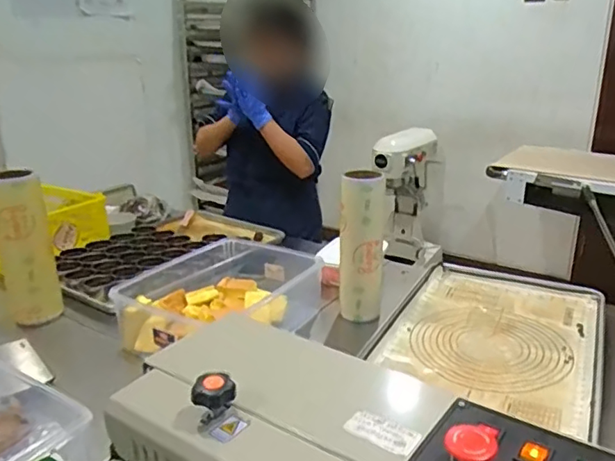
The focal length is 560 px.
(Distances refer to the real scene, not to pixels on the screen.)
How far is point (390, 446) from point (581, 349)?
0.737m

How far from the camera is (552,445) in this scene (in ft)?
1.462

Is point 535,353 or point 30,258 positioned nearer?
point 535,353

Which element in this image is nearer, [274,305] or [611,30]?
[274,305]

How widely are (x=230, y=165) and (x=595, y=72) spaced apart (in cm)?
184.8

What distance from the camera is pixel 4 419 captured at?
32.14 inches

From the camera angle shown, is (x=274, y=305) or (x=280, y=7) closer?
(x=274, y=305)

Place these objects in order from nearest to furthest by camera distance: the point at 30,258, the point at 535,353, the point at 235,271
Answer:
the point at 535,353 → the point at 30,258 → the point at 235,271

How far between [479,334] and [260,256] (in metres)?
0.638

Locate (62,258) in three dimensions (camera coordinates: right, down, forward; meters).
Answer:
(-0.593, 0.068, 1.401)

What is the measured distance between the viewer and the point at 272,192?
1766 mm

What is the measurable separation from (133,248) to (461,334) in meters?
0.865

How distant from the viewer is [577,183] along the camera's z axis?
203.6cm

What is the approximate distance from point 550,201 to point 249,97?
68.64 inches

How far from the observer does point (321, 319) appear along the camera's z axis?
1228 millimetres

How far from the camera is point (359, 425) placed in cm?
48.2

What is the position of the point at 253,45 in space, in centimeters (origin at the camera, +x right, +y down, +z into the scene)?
(-14.7, -51.2, 156.1)

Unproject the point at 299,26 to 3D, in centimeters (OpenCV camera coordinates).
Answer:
(-2.2, -56.8, 156.3)

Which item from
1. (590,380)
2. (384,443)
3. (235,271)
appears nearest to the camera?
(384,443)

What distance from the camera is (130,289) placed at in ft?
4.196

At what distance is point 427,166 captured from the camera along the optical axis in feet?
9.396

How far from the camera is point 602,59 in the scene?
2.525 meters

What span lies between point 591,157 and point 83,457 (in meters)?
2.336
